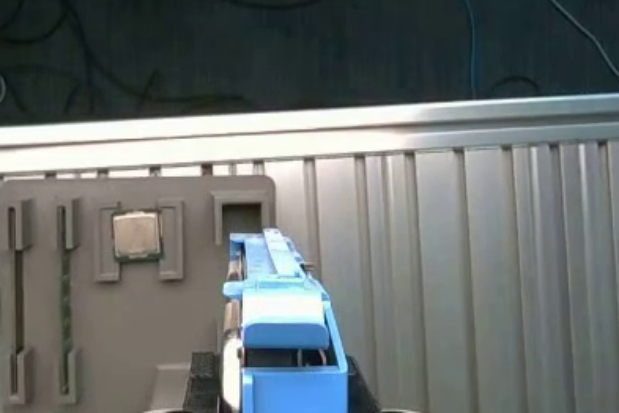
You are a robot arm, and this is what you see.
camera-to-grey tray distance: 18.3 in.
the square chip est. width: 1.3 in.
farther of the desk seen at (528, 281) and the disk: The desk.
